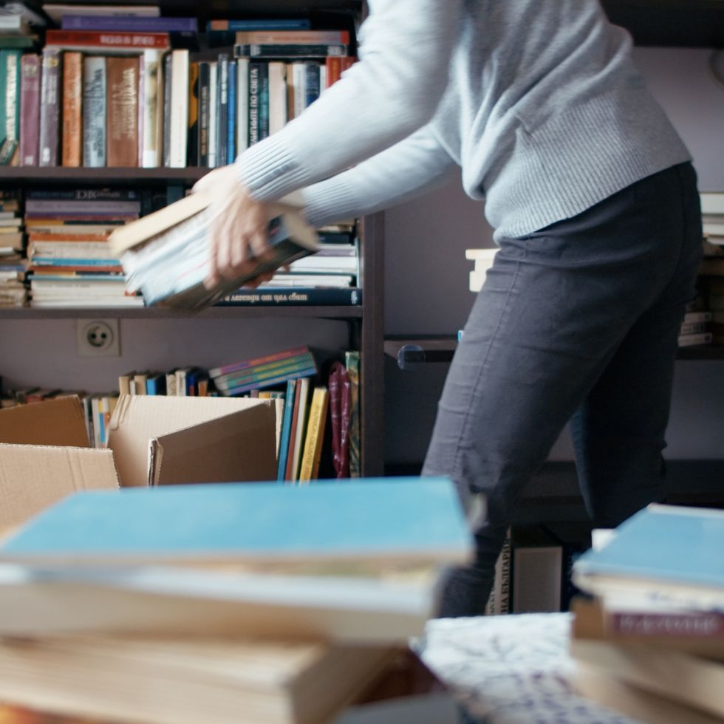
Input: Estimate how far from the lens the book at [191, 252] is. Answer in a sentence.
Output: Looking through the camera, the book at [191, 252] is about 5.5 ft away.
Input: width of the white book cover at [179, 108]? Answer in a sentence.
Output: The white book cover at [179, 108] measures 0.1 ft across.
Input: Given the white book cover at [179, 108] and the dark gray trousers at [571, 363], return the one farther from the camera. Answer in a sentence.
Output: Of the two, the white book cover at [179, 108] and the dark gray trousers at [571, 363], the farther is the white book cover.
Input: How long is it, the white book cover at [179, 108]? Answer in a sentence.
Output: The estimated length of the white book cover at [179, 108] is 0.8 ft.
Input: Could you tell me the width of the book at [191, 252]? Answer in a sentence.
Output: The book at [191, 252] measures 0.5 ft across.
